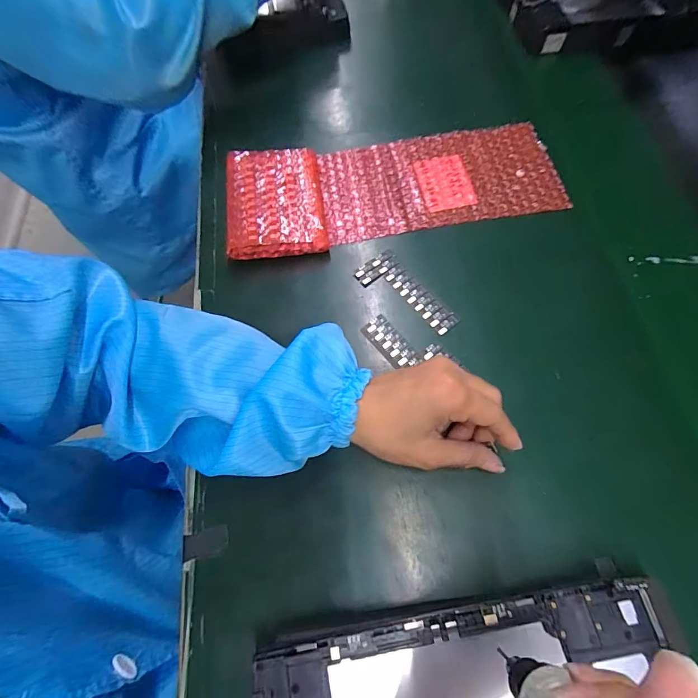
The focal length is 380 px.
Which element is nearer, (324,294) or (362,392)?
(362,392)

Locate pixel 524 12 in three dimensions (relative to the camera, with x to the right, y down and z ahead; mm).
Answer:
(241, -461, 522)

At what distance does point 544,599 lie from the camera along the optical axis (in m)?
0.233

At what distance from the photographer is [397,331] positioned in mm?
335

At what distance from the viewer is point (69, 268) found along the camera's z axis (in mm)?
267

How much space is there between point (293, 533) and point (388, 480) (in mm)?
80

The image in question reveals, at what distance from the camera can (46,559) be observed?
22.6 cm

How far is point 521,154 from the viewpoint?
0.408 m

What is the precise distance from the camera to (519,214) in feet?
1.247

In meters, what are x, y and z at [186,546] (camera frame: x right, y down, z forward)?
(-0.118, 0.144, 0.277)

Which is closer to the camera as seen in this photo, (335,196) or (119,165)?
(335,196)

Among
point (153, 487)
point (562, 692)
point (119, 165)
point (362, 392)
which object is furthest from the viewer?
point (119, 165)

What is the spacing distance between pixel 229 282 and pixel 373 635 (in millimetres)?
305

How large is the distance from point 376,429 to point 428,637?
126 mm

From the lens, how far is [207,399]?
0.864 ft

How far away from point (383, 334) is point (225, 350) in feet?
0.439

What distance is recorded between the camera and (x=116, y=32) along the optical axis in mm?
350

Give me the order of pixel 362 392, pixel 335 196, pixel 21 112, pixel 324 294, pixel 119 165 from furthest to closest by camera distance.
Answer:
pixel 119 165 > pixel 21 112 > pixel 335 196 > pixel 324 294 > pixel 362 392

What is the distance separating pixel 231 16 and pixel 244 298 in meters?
0.310

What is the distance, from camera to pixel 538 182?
39.0 cm

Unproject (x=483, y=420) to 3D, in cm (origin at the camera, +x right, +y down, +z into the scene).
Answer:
(8.6, 4.6, 24.5)

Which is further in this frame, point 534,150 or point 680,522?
point 534,150

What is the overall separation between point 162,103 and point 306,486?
427mm
